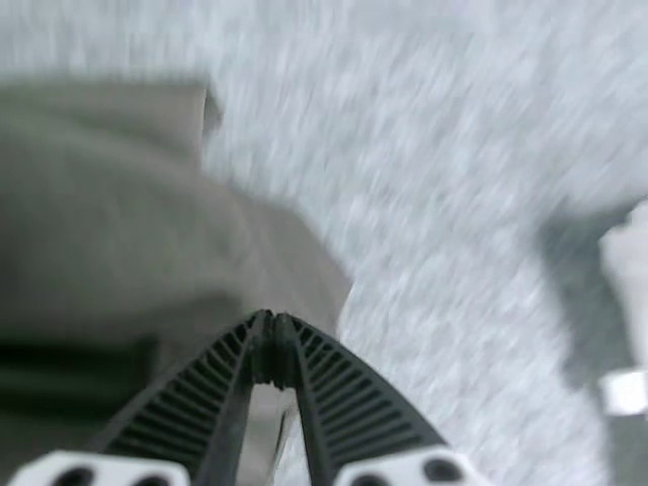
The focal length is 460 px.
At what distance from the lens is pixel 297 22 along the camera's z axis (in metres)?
0.18

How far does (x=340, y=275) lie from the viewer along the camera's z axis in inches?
6.85

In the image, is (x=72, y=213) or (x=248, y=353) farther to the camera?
(x=72, y=213)

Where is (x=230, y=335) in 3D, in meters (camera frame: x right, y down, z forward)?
(-0.022, 0.024, 0.114)

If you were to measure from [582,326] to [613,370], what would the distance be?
0.070 ft

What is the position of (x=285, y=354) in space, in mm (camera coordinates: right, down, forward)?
(-8, 29, 115)

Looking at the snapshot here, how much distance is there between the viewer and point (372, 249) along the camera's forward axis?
178 millimetres

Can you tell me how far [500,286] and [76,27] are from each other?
0.19 metres

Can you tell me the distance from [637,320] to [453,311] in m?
0.07

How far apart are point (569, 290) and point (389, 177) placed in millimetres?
87

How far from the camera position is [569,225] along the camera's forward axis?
0.630 ft

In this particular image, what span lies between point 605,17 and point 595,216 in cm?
9.2

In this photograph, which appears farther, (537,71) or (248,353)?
(537,71)

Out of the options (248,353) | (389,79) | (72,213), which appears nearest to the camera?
(248,353)

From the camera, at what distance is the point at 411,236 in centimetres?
18.1

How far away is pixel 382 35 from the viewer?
190mm

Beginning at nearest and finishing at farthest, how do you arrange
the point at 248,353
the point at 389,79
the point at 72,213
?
the point at 248,353 < the point at 72,213 < the point at 389,79

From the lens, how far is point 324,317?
0.548 feet

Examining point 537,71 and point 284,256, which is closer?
point 284,256

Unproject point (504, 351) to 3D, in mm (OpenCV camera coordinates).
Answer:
(73, 45, 181)

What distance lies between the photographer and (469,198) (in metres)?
0.19

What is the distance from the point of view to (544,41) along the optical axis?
201 millimetres

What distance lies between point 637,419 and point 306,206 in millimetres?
159
